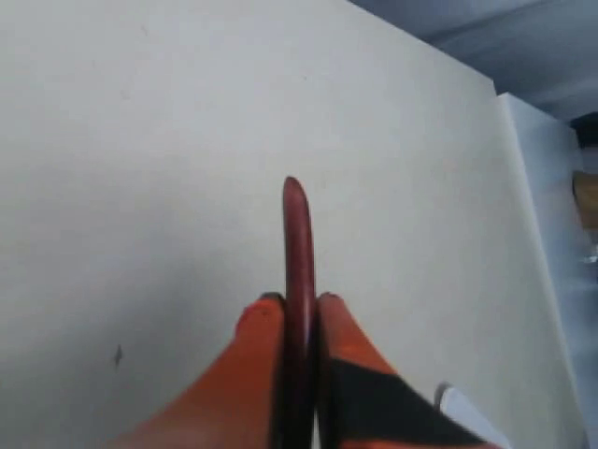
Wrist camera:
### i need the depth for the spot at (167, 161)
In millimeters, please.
approx. 229 mm

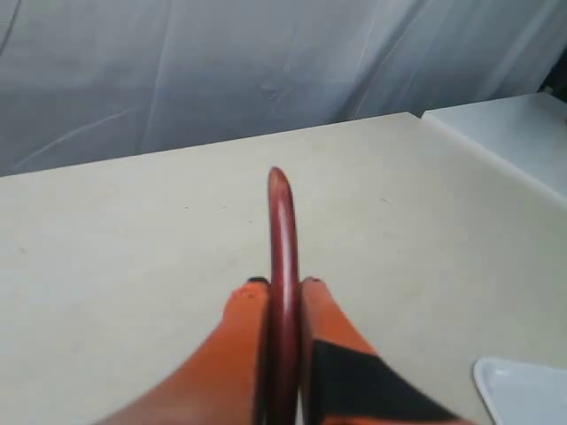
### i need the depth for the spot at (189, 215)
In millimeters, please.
approx. 417 mm

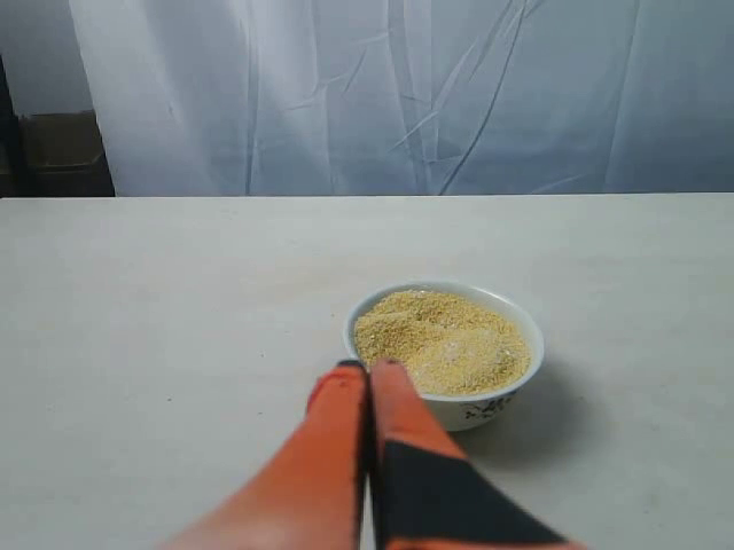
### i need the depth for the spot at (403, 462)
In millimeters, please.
approx. 78 mm

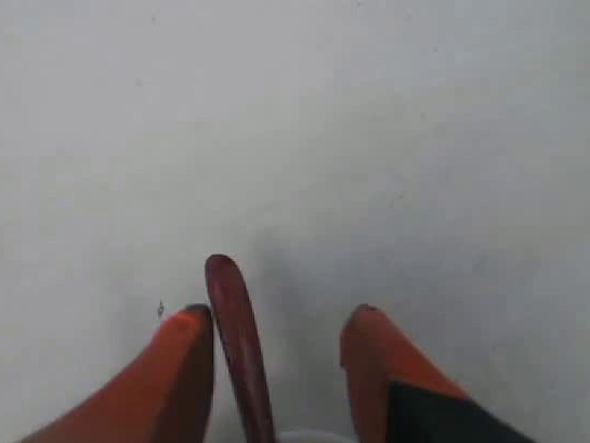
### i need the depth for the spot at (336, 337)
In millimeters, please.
approx. 278 mm

